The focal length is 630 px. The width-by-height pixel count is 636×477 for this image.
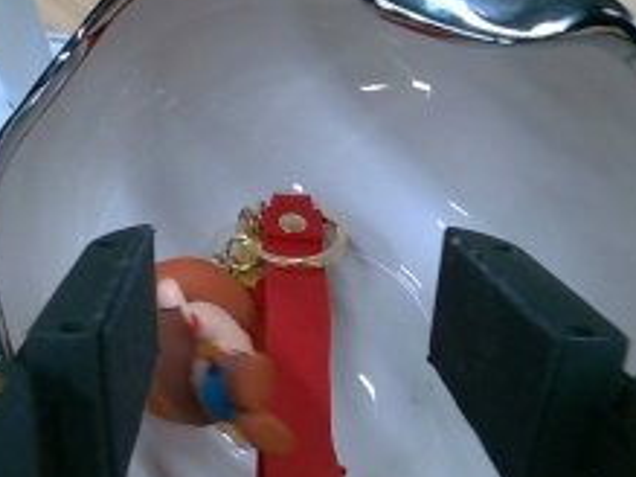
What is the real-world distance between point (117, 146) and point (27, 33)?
0.259ft

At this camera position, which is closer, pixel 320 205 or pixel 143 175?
pixel 143 175

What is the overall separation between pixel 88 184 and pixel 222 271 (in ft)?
0.125

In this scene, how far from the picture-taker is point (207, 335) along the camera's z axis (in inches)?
4.99

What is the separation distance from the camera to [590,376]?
2.98 inches

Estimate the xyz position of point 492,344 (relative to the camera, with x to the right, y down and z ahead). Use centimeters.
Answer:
(2.3, 1.4, 8.8)

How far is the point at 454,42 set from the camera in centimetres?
10.2

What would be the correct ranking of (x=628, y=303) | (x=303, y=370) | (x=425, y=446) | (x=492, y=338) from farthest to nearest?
(x=425, y=446) > (x=303, y=370) > (x=628, y=303) > (x=492, y=338)

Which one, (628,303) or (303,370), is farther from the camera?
(303,370)

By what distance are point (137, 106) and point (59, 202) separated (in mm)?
28

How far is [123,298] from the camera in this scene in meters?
0.080

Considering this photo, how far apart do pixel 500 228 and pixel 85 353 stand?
0.111 metres

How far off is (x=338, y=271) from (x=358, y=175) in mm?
28

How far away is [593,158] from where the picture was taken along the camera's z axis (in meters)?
0.124

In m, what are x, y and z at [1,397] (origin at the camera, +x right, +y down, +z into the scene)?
(-0.033, 0.016, 0.062)

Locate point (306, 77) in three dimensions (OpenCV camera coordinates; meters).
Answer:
(-0.003, -0.039, 0.155)

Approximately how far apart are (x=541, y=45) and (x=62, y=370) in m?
0.082

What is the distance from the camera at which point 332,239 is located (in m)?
0.173

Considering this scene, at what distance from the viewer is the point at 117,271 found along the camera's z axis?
8.6cm

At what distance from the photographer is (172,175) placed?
6.08 inches

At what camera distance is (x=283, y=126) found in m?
0.162

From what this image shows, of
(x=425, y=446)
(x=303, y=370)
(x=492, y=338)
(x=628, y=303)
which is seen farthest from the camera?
(x=425, y=446)
